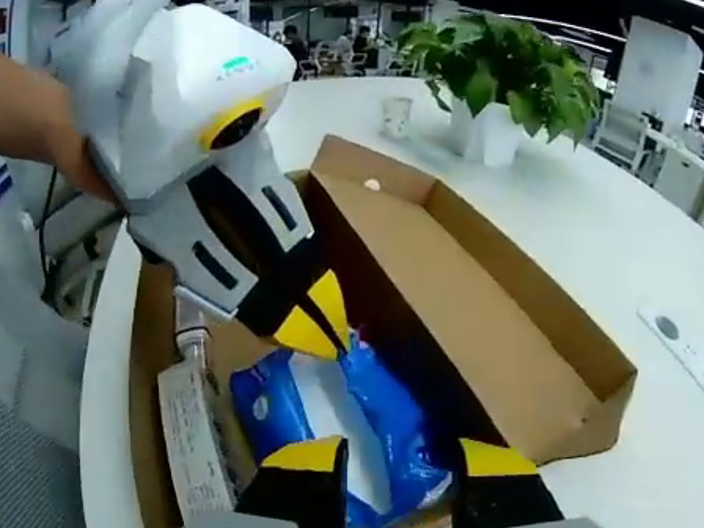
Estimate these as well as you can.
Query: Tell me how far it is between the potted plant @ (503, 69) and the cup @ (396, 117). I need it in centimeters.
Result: 26.2 cm
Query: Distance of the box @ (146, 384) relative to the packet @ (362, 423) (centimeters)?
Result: 12.2 cm
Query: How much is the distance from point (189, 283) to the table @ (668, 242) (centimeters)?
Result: 71.6 cm
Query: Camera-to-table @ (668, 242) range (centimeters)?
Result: 41.0 cm
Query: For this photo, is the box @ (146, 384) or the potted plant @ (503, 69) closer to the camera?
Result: the box
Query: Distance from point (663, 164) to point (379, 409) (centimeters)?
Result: 316.6 cm
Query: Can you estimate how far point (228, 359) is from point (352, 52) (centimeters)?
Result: 591.0 cm
